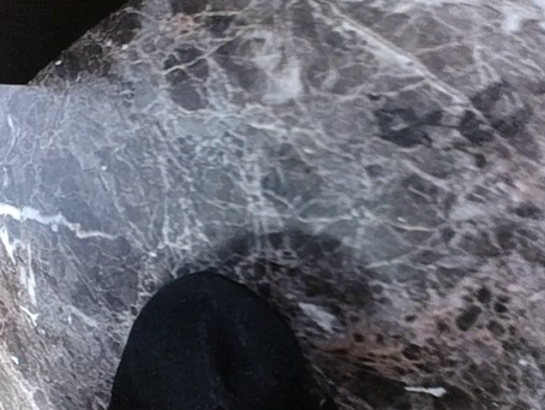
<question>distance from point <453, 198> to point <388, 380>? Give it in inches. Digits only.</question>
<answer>1.6</answer>
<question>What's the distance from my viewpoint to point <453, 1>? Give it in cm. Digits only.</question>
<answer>6.9</answer>
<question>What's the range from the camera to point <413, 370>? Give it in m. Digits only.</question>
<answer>0.078</answer>
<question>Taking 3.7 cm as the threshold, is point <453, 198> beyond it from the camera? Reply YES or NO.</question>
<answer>YES</answer>
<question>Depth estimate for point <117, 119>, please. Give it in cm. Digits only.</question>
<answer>11.8</answer>
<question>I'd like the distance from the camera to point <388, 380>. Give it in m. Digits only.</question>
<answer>0.081</answer>
